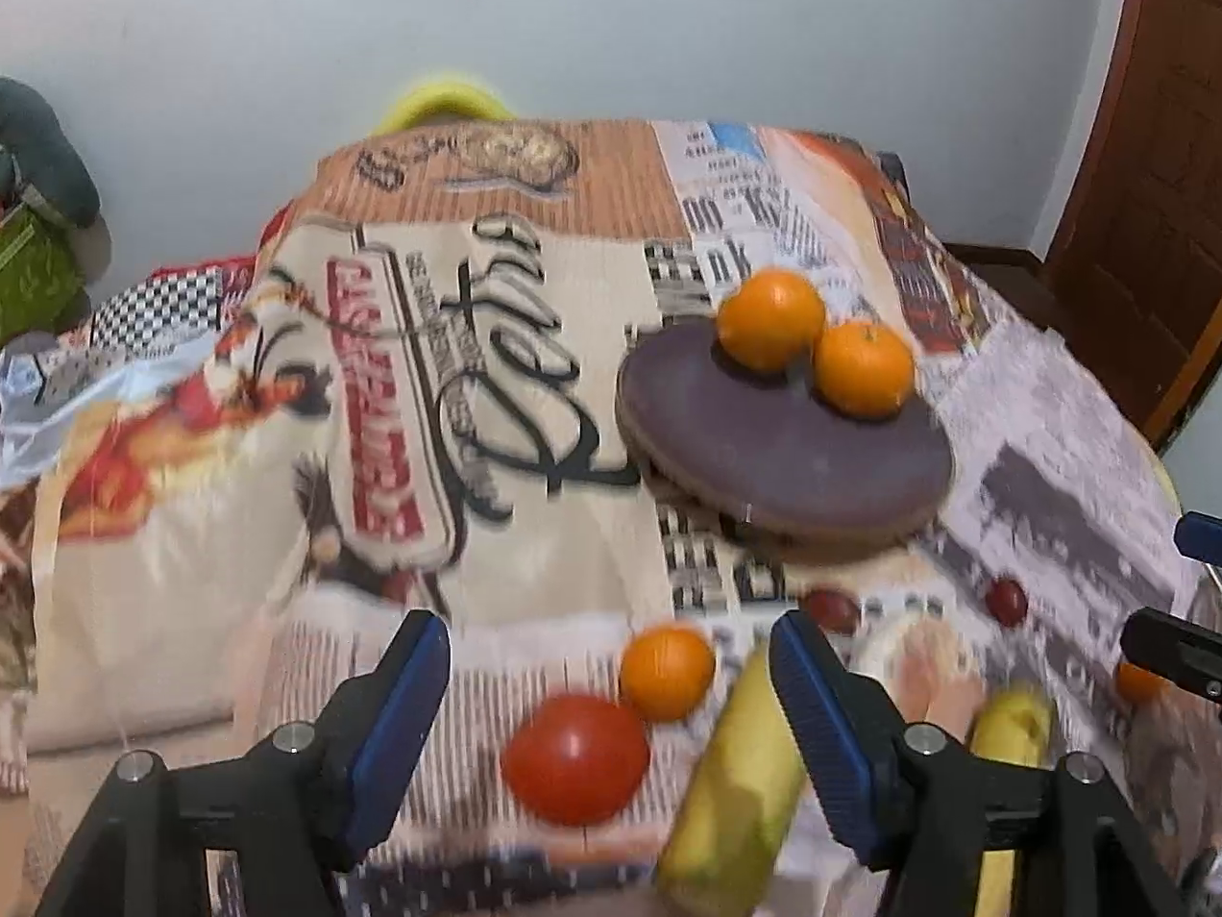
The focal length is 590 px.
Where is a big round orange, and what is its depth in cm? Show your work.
Pixel: (773, 318)
Opposite edges: (739, 288), (803, 353)
Apparent span = sqrt((803 - 739)**2 + (353 - 288)**2) = 91 px
Actual span ~ 5.3 cm
Depth = focal length * actual span / apparent span = 590 * 5.3 / 91 = 34.4 cm
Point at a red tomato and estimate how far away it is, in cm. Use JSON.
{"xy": [575, 761], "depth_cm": 16.6}
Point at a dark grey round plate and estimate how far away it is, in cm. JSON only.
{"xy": [757, 449], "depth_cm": 30.9}
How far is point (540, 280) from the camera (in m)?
0.407
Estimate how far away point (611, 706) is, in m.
0.184
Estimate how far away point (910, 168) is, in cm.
147.6
